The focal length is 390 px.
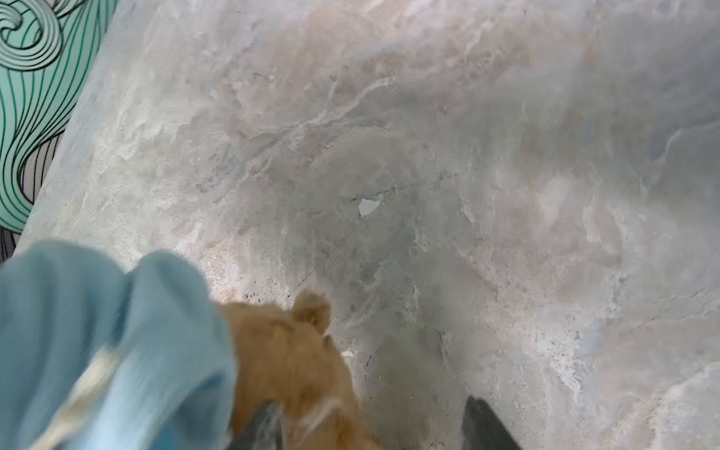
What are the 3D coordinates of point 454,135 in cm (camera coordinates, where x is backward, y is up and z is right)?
(-30.4, 6.8, 7.7)

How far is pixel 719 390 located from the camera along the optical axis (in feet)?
0.68

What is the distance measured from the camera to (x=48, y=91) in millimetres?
617

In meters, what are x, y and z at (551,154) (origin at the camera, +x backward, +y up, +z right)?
(-0.268, 0.047, 0.136)

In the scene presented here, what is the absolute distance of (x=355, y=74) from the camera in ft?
1.19

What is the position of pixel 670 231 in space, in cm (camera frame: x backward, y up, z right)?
(-22.9, -0.3, 18.8)

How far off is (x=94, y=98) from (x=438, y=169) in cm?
56.5

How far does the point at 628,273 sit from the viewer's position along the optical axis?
0.23m

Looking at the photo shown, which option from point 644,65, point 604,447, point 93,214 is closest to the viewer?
point 604,447

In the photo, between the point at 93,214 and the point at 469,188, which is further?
the point at 93,214

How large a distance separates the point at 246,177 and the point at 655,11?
1.198ft

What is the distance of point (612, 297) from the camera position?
0.24 meters

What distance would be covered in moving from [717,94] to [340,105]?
0.28 m

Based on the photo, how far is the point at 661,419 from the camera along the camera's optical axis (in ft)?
0.71

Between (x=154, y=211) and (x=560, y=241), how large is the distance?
431 millimetres

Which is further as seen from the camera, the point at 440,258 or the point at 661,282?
the point at 440,258

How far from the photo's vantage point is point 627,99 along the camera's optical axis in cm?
25.1

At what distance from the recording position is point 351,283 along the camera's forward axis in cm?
32.2

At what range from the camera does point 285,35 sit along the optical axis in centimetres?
42.0

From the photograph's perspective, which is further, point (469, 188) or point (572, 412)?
point (469, 188)

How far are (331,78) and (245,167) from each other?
125mm

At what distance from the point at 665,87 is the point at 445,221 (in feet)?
0.54

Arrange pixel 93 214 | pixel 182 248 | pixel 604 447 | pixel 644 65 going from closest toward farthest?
1. pixel 604 447
2. pixel 644 65
3. pixel 182 248
4. pixel 93 214
